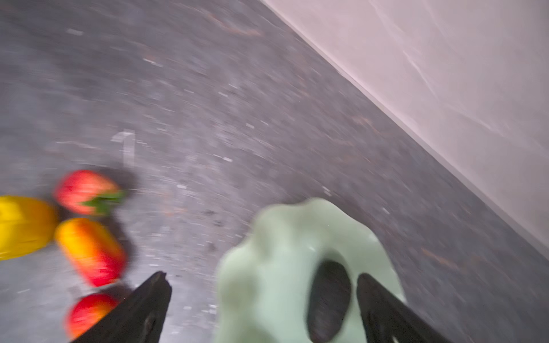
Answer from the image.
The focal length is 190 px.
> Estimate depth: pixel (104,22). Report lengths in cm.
Close to 33.2 cm.
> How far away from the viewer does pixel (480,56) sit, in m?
I'd say 0.269 m.
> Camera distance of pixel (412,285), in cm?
Depth: 29.7 cm.
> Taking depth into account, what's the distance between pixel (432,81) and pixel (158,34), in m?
Roughly 0.476 m in a straight line.
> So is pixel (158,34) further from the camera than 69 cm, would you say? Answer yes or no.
no
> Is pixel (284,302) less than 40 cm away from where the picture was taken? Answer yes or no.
yes
